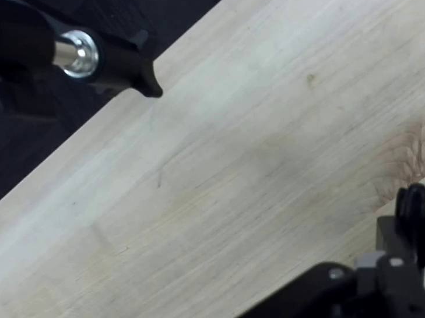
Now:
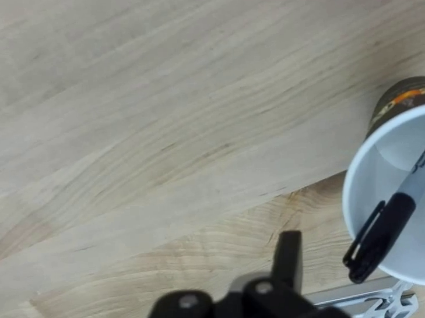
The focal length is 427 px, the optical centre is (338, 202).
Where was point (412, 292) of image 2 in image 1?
out of view
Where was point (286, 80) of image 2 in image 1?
hidden
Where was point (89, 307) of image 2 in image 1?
out of view
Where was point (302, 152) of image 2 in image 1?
out of view
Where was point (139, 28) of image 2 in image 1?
[181, 271]
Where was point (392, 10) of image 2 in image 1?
[355, 231]
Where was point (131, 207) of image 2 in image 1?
out of view
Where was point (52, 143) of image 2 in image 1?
out of view
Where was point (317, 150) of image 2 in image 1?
out of view
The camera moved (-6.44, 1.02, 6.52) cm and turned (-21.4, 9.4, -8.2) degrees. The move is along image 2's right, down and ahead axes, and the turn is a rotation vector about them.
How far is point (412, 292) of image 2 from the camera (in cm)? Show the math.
Match in image 1: out of view, so can't triangulate
Estimated depth ≈ 34.5 cm
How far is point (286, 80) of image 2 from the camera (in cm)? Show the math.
Match in image 1: hidden, so can't triangulate
Estimated depth ≈ 26.7 cm
